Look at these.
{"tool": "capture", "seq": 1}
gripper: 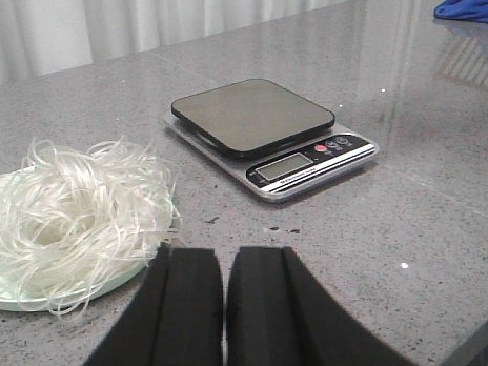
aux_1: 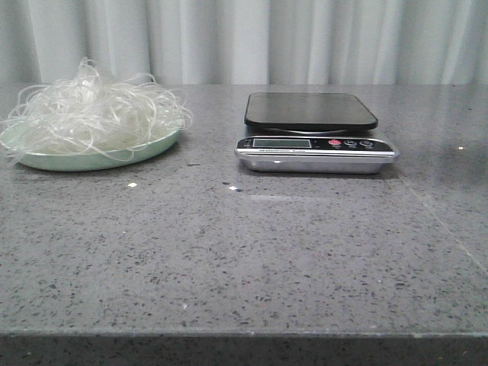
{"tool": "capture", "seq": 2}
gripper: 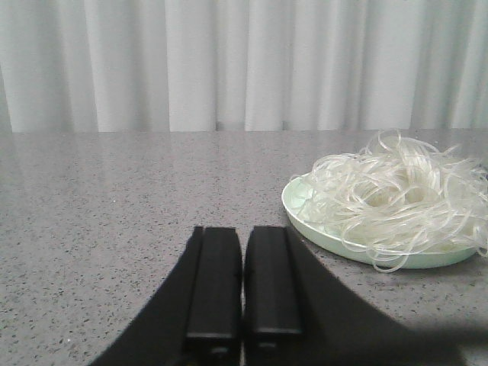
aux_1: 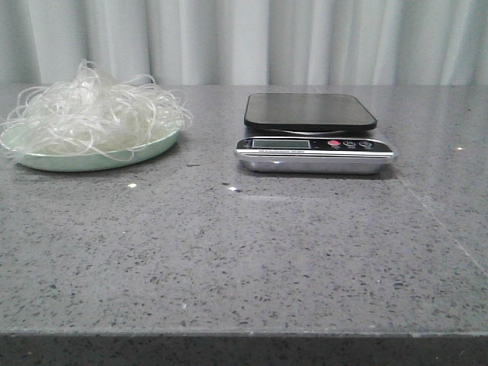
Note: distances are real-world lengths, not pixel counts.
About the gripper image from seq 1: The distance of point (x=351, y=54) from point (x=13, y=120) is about 50.6 cm.
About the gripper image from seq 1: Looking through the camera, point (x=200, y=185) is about 49.4 cm away.
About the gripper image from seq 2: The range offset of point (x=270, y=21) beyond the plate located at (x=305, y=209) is 32.3 cm.
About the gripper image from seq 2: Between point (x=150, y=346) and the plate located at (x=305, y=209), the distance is 29.3 cm.
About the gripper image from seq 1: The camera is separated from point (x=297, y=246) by 41.9 cm.
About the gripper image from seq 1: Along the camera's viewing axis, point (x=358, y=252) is 41.4 cm out.
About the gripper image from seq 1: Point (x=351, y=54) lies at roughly 81.3 cm from the camera.
